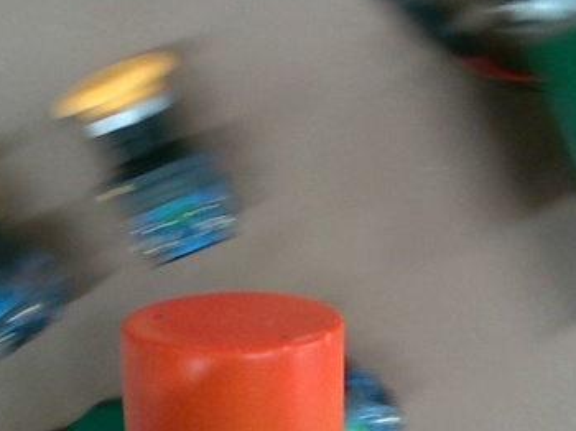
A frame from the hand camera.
Roughly how long would you say the yellow cap at x=134, y=81 is?
A: 7.5 inches B: 2.2 inches C: 14.1 inches D: 4.0 inches
B
Report the depth value at the yellow cap at x=134, y=81.
A: 9.1 inches B: 17.8 inches
A
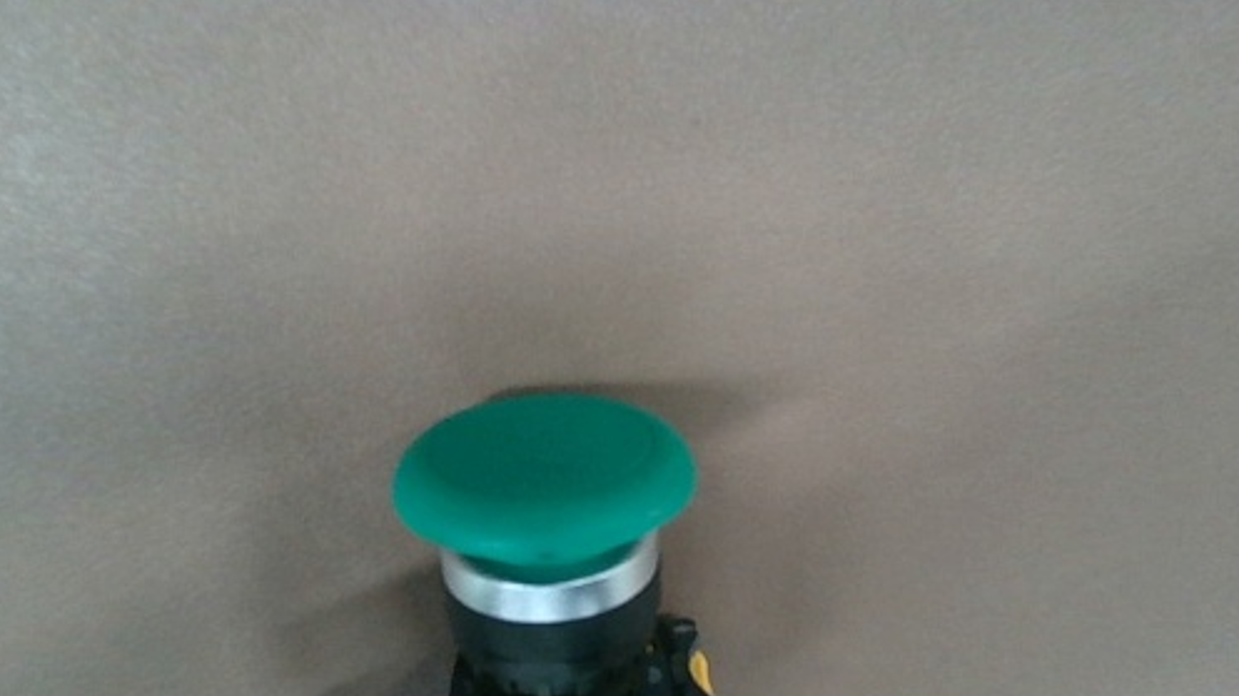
Report the depth value at the green button.
A: 10.1 inches B: 48.2 inches C: 22.1 inches D: 4.6 inches
D
